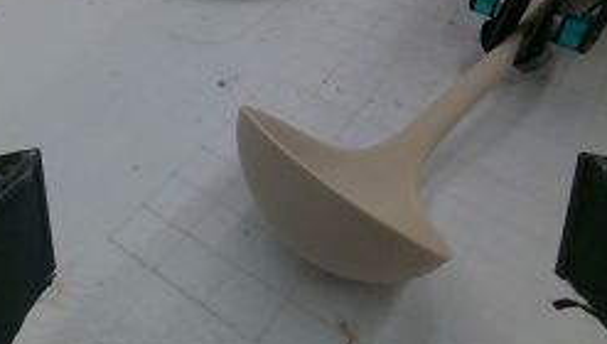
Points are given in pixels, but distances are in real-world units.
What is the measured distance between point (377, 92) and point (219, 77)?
0.080 metres

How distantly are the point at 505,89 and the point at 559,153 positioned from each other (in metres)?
0.044

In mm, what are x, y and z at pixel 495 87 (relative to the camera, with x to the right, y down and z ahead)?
(97, -44, 280)

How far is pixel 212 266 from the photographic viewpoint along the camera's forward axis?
0.200 m

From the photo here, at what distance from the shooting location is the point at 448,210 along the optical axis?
0.227 m

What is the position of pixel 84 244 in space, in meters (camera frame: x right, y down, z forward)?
(-0.085, 0.028, 0.201)

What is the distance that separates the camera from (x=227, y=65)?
0.904 ft

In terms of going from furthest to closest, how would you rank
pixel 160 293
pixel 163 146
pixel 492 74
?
pixel 492 74, pixel 163 146, pixel 160 293

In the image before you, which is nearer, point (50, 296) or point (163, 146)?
point (50, 296)

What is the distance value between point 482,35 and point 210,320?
0.639 feet

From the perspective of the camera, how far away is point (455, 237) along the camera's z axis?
0.219 m

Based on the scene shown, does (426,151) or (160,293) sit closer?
(160,293)

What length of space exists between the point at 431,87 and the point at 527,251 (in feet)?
0.318

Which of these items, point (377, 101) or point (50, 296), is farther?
point (377, 101)

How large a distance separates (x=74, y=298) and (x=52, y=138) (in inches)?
3.28

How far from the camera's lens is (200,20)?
0.299 meters

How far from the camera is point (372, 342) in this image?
0.188 metres

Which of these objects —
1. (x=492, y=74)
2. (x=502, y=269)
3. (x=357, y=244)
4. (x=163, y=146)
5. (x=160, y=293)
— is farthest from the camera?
(x=492, y=74)

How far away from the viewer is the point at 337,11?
31.5 centimetres

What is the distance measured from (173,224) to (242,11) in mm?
152

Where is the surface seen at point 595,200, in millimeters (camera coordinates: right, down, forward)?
(48, 4, 94)

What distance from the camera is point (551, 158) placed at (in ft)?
0.825

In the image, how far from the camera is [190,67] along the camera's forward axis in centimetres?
27.2
